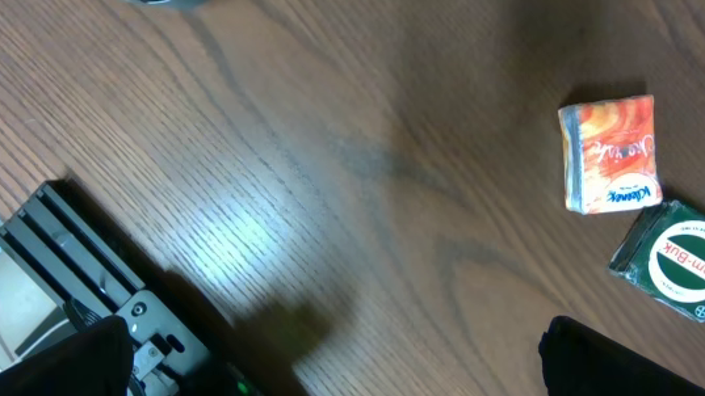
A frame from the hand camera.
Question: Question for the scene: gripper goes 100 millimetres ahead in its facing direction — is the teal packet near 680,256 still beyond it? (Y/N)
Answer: Y.

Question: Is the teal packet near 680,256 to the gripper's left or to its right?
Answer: Right.

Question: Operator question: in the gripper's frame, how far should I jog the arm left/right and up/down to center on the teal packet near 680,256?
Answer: Right 235 millimetres; down 92 millimetres.

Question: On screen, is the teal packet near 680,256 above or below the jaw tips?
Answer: Above.

